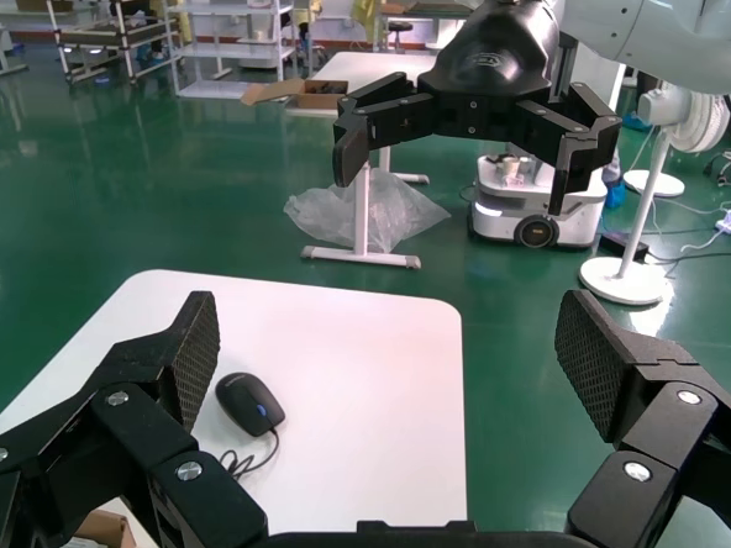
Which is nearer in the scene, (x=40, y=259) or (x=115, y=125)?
(x=40, y=259)

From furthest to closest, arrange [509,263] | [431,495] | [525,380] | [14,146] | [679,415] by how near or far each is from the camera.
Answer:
[14,146] → [509,263] → [525,380] → [431,495] → [679,415]

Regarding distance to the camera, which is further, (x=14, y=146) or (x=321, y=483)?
(x=14, y=146)

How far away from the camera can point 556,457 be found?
148.0cm

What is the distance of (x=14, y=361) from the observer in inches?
72.31

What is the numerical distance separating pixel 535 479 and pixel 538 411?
0.810 feet

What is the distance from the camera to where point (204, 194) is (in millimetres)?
2900

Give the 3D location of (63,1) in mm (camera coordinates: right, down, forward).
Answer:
(-2447, -2209, 4272)

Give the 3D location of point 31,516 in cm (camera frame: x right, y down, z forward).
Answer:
(-5.6, 4.1, 8.8)

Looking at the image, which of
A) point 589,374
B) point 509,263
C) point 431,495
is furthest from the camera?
point 509,263

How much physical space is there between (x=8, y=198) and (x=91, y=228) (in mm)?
650

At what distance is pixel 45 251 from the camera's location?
7.862 feet

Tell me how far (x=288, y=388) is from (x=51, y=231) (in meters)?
2.347

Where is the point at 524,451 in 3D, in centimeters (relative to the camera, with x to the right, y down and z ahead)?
(44.0, 49.2, 149.5)

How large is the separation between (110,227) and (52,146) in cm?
125.0

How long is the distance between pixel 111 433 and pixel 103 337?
735mm

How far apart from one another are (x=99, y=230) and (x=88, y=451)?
9.054ft

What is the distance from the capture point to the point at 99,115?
390.5 centimetres

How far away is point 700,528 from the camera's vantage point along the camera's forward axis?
1.177 m

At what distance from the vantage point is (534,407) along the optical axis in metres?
1.630

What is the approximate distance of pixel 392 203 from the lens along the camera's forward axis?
2.049 metres

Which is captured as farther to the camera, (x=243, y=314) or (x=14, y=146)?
(x=14, y=146)

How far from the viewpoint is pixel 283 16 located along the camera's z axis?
14.396 ft
